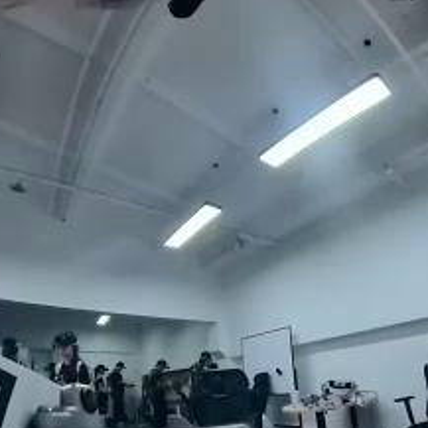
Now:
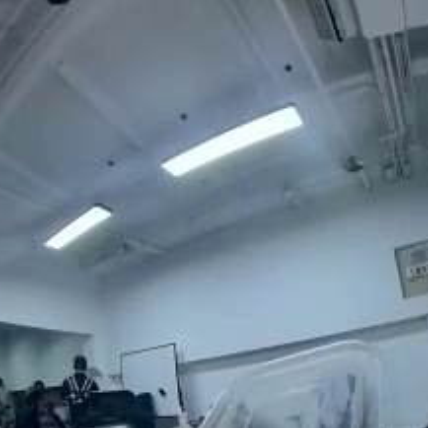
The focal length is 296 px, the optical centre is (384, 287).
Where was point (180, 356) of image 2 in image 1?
[295, 338]
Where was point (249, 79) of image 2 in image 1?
[330, 62]
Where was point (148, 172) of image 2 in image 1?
[250, 168]
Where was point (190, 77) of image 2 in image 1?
[273, 71]
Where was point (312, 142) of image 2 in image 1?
[404, 115]
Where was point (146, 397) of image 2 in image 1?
[264, 376]
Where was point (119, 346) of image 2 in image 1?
[240, 330]
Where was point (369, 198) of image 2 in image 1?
out of view
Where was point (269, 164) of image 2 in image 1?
[365, 145]
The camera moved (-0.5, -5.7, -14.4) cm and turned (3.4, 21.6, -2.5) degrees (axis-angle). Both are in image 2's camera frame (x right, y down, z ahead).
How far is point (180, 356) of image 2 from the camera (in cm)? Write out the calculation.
Match in image 1: (295, 338)
Lens distortion: too large to triangulate
Estimated depth ≈ 333.5 cm
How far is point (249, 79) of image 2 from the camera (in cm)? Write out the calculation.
Match in image 1: (330, 62)
Lens distortion: too large to triangulate
Estimated depth ≈ 204.0 cm
